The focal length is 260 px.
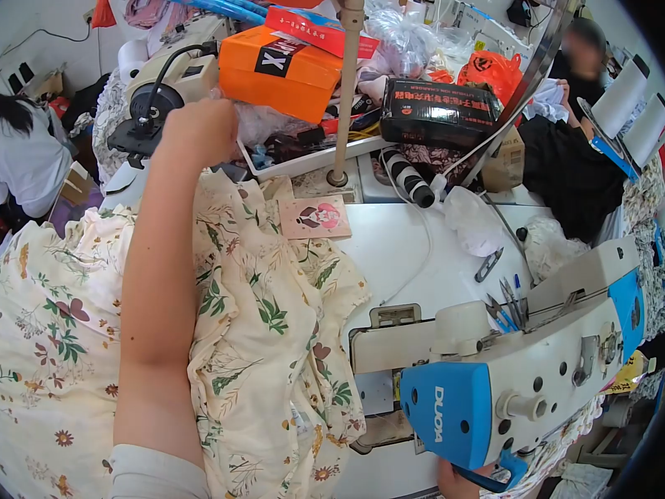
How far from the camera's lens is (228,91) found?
39.7 centimetres

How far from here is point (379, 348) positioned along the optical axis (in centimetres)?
33.5

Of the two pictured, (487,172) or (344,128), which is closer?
(344,128)

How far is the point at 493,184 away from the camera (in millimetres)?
469

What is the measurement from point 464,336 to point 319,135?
15.62 inches

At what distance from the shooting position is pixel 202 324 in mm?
263

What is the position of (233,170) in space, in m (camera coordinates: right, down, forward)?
(-0.155, -0.126, 0.371)

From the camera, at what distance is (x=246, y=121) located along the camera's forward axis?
0.38 metres

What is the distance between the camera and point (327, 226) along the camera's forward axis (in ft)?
1.29

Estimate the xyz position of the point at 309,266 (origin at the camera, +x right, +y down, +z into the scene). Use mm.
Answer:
(-32, 24, 367)

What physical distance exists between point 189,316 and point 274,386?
4.88 inches

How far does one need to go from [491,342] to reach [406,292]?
0.573 ft

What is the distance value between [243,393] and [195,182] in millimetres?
222

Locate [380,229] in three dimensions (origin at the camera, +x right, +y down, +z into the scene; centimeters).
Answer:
(7.7, -3.1, 40.6)

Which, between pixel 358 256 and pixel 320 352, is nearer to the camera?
pixel 320 352

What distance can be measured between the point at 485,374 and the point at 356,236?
0.973ft

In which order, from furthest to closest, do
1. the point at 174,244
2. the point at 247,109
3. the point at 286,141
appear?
the point at 286,141, the point at 247,109, the point at 174,244

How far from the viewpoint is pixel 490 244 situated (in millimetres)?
373

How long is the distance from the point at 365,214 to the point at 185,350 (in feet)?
1.08

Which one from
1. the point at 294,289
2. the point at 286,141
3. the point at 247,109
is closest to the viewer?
the point at 294,289

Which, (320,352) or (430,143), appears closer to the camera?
(320,352)

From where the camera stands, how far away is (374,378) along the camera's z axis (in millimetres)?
320

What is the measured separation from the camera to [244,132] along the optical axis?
0.38 m
